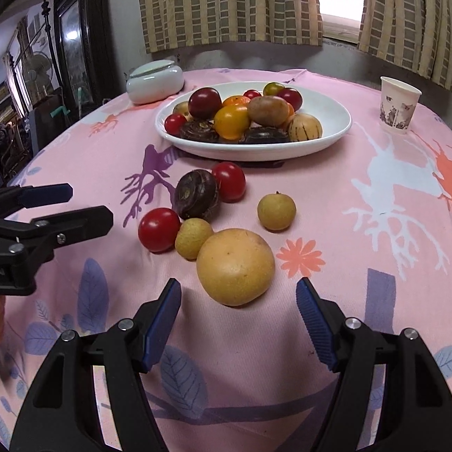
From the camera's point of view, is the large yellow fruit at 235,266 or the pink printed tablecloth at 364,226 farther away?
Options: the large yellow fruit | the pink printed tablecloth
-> the pink printed tablecloth
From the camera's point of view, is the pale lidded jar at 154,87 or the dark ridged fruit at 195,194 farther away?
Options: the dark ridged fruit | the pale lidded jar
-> the pale lidded jar
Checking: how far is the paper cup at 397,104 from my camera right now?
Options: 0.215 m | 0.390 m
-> 0.215 m
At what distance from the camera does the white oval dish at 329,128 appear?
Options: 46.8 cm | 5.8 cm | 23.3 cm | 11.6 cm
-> 23.3 cm
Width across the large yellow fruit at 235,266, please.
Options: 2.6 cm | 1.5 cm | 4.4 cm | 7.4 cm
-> 4.4 cm
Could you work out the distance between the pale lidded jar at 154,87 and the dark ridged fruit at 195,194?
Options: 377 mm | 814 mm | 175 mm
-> 377 mm
